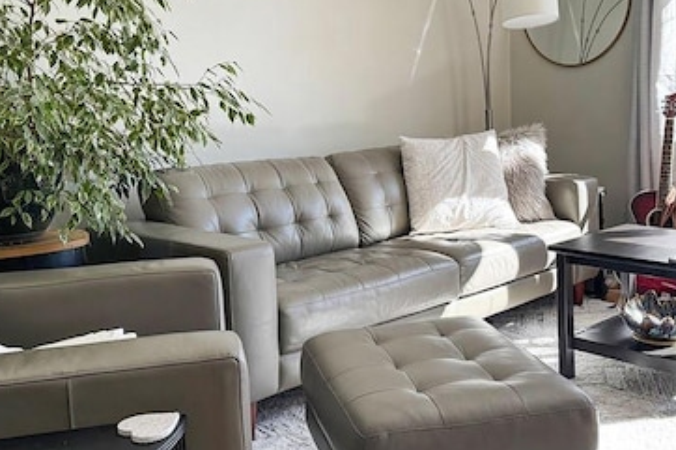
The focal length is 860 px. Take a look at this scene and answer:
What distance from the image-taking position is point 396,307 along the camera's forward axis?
3.16 metres

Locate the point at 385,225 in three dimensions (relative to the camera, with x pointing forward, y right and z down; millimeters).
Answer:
(3870, 217, -1)

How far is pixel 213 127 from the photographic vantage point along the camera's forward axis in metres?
3.86

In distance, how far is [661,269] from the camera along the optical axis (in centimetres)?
282

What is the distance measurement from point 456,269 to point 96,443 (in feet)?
6.82

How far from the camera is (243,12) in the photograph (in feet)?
12.8

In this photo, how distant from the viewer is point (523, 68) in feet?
16.8

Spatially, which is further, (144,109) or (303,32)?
(303,32)

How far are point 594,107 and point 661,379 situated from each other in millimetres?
2056

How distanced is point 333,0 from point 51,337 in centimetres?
250

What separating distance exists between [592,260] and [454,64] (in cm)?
216

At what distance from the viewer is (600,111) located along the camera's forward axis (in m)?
4.74

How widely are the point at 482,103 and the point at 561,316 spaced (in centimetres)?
223

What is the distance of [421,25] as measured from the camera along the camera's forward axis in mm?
4708

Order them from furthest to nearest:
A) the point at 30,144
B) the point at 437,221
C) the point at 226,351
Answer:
1. the point at 437,221
2. the point at 30,144
3. the point at 226,351

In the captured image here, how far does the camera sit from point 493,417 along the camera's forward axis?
73.6 inches

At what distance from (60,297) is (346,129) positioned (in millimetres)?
2314

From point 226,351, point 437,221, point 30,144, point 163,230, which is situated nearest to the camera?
point 226,351

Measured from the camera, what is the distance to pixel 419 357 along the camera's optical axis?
224 centimetres

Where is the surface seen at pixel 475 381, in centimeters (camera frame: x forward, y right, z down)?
(203, 33, 37)

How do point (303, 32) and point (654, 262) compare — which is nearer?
point (654, 262)

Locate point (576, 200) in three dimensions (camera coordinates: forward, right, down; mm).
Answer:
(4093, 1155, -118)

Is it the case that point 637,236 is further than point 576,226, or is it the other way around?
point 576,226
